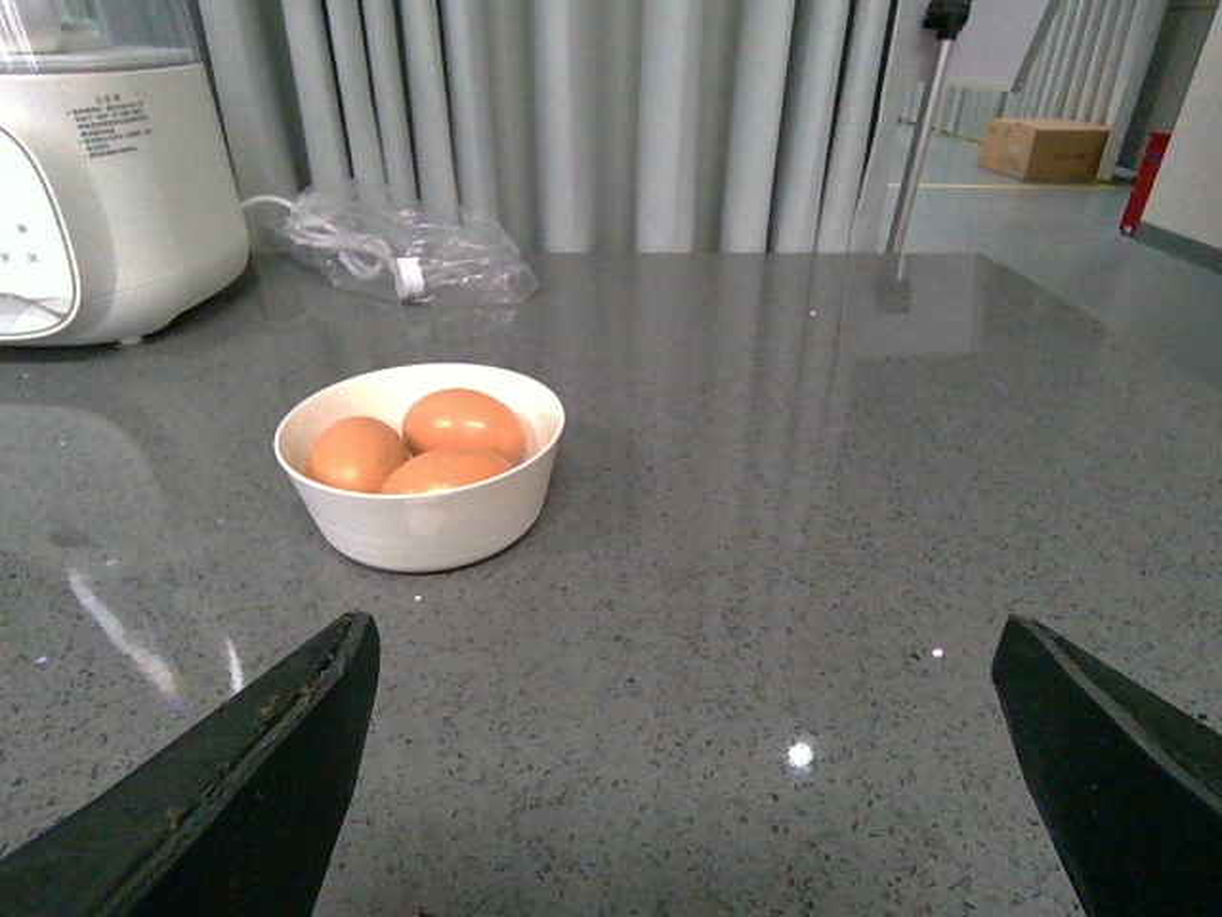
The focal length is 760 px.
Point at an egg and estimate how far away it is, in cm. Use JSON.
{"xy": [451, 419], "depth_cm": 34.4}
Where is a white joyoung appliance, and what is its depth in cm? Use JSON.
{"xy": [121, 209], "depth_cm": 46.7}
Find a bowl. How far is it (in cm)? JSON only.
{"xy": [409, 533], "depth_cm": 28.8}
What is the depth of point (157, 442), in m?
0.408
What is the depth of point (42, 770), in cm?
23.0
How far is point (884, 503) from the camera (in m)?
0.361
